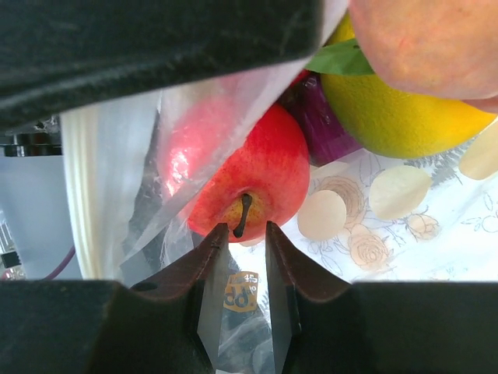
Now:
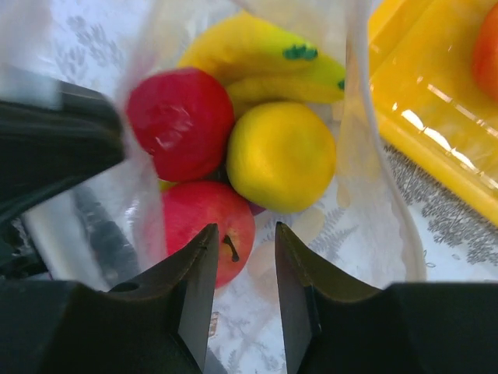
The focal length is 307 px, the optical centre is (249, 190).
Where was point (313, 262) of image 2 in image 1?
on the gripper
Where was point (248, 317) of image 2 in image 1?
[299, 245]
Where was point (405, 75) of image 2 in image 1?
out of view
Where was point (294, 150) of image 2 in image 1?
out of view
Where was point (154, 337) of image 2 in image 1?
on the gripper
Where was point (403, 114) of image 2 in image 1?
out of view
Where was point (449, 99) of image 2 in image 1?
out of view
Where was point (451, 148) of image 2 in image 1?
out of view
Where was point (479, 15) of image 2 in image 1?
out of view
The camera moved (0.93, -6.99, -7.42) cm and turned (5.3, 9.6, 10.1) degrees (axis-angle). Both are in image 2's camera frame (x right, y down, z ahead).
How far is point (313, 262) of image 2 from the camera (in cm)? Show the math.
Match in image 1: it moves with the camera, so can't triangulate
Depth by eye ~ 9.5 cm
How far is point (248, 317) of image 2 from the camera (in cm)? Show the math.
Match in image 1: (299, 245)
Lens distortion: small
Without the rotation = (299, 245) rotated by (-5.3, -9.6, -10.1) degrees = (259, 268)
Shift in y = 268 - 317 = -49 px
Pixels from centre = 268 - 190 = 78 px
Depth = (focal length * move down - pixels from centre * move ahead) / shift = (307 * (-6.99) - 78 * (-7.42)) / (-49) = (-2145.93 - (-578.76)) / (-49) = -1567.17 / (-49) = 32.0 cm
